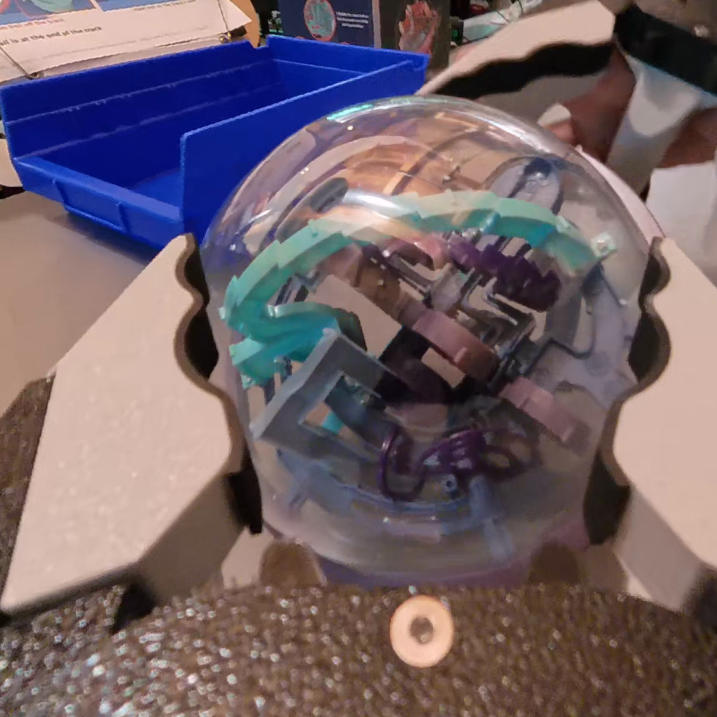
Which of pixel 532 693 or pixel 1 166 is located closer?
pixel 532 693

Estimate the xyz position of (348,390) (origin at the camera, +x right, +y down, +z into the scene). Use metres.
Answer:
(-0.002, 0.007, 0.129)

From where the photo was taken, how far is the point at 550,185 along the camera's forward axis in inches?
4.85

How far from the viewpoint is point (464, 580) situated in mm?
143

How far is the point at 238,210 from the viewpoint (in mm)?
142

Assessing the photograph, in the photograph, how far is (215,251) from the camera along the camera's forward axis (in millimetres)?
141

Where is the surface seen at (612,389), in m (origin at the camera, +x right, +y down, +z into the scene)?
(0.065, 0.007, 0.125)

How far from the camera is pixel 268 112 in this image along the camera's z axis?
32.6 centimetres

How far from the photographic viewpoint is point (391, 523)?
0.14 m

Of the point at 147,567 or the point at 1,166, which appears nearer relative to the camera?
the point at 147,567

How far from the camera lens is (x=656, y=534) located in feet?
0.21

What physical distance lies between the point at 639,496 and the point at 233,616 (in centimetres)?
5.0

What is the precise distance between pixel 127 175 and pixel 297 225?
0.43 metres

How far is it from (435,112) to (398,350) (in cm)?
7.0

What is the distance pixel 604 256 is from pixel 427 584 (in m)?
0.10

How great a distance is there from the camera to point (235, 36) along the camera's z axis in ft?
1.76
